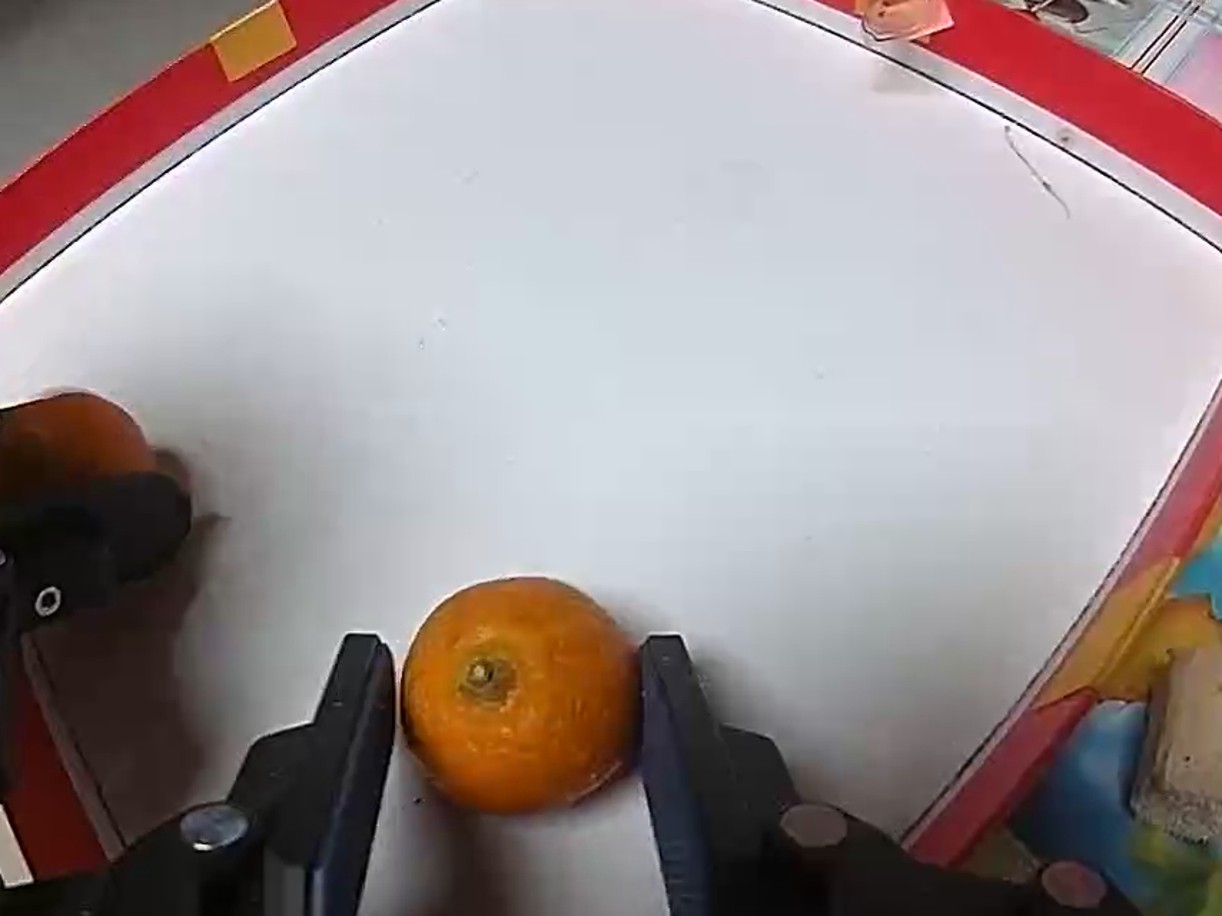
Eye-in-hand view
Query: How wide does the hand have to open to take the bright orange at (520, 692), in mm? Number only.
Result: 30
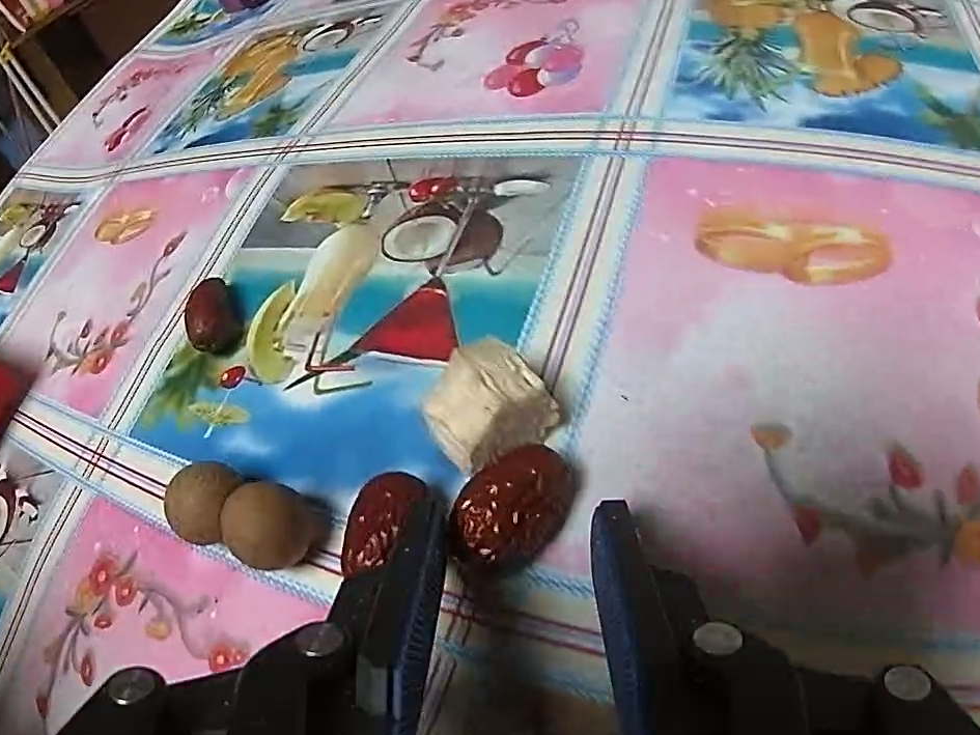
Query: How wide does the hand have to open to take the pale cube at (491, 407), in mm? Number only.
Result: 25
